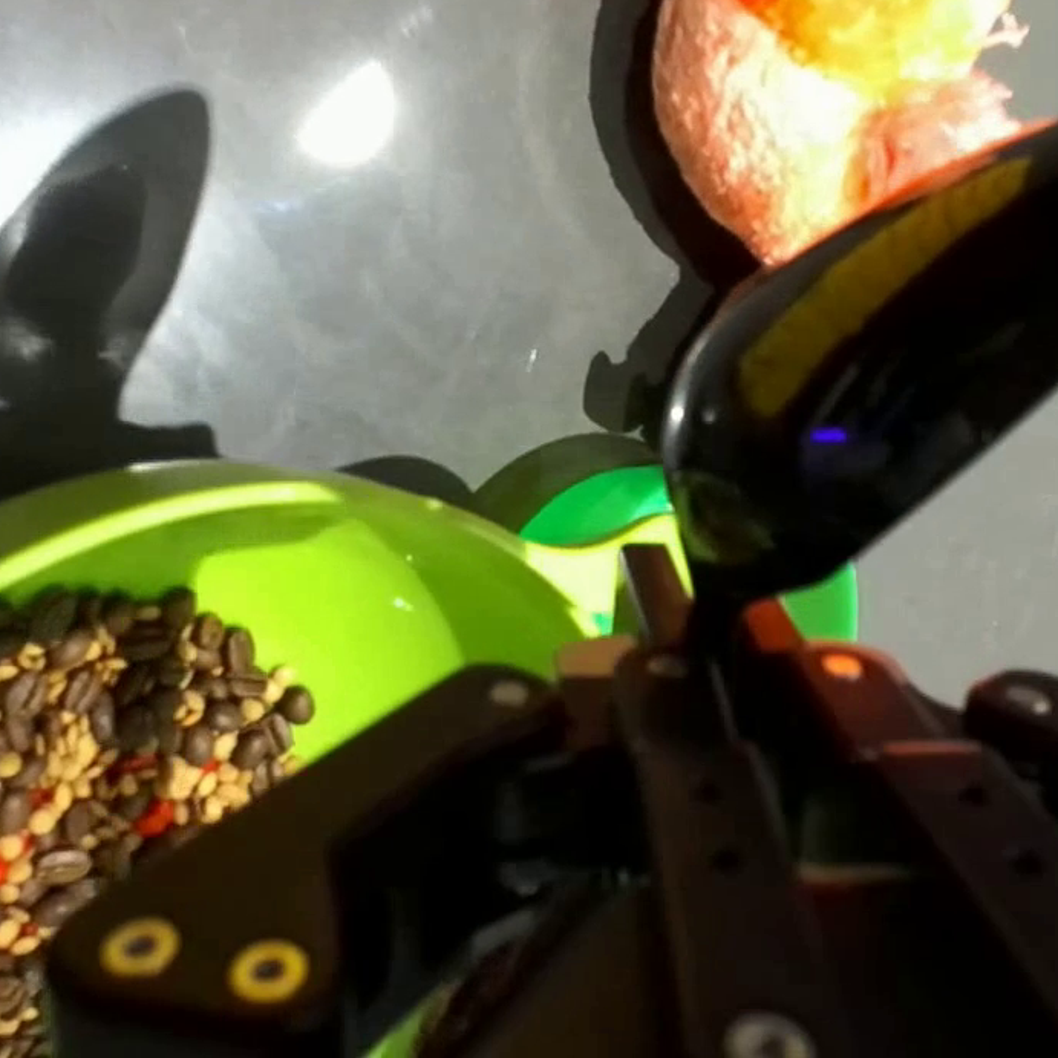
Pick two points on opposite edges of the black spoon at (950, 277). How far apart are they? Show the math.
True span: about 2.6 cm
Edge pixels: (891, 205), (1049, 397)
Span in the image = sqrt((1049 - 891)^2 + (397 - 205)^2) = 249 px
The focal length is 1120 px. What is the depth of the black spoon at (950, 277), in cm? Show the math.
Distance = focal length * true span / span in the image = 1120 * 2.6 / 249 = 11.7 cm
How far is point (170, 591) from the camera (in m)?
0.239
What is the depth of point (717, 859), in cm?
8.9
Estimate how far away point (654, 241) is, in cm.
31.8
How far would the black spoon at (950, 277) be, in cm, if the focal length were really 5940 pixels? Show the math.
Distance = focal length * true span / span in the image = 5940 * 2.6 / 249 = 62.0 cm
